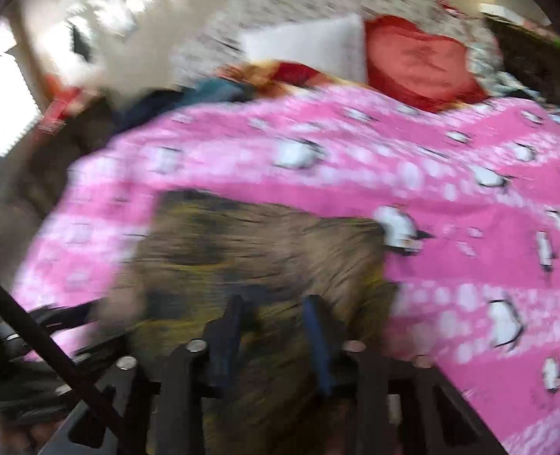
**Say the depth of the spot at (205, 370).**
Depth: 6.6 centimeters.

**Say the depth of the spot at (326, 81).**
Depth: 48.8 centimeters.

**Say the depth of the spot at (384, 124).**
Depth: 31.9 centimeters.

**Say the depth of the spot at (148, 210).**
Depth: 24.8 centimeters.

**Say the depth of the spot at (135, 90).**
Depth: 118.8 centimeters.

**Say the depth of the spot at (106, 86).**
Depth: 116.0 centimeters.

